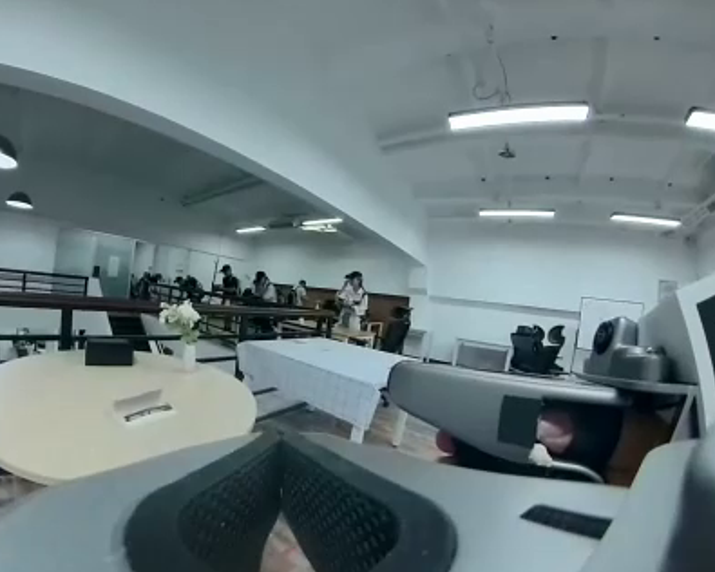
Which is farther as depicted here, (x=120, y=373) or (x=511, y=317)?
(x=511, y=317)

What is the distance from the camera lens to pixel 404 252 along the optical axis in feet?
15.59

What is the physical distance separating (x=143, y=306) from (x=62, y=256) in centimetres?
519.9

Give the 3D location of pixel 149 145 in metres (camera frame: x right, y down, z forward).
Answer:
(-3.126, -2.332, 3.240)

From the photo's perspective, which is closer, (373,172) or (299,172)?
(299,172)

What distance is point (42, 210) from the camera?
9.157ft

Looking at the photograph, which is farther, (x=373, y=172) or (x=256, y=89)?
(x=373, y=172)

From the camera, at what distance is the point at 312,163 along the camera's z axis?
243.1 centimetres

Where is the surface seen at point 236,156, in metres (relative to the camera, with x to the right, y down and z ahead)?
(-0.815, -0.945, 1.719)

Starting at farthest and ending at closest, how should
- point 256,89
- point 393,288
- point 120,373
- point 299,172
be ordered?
point 393,288 → point 299,172 → point 256,89 → point 120,373

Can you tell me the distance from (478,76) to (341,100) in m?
1.46

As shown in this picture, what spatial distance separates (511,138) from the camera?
326.3cm

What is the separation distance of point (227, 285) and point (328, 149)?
3506mm

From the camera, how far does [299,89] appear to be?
224.9 centimetres

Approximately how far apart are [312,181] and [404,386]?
254.5 cm

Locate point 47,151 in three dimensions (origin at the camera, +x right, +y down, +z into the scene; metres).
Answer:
(-5.038, -2.513, 2.492)

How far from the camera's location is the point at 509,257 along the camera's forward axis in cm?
530.4

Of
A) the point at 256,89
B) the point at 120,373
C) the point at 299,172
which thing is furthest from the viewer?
the point at 299,172

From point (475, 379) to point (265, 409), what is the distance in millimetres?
2404

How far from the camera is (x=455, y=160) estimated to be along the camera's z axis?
397.8 cm

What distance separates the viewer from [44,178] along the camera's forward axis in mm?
2732

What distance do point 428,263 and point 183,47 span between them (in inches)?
214.96

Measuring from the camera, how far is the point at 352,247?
6.48 metres
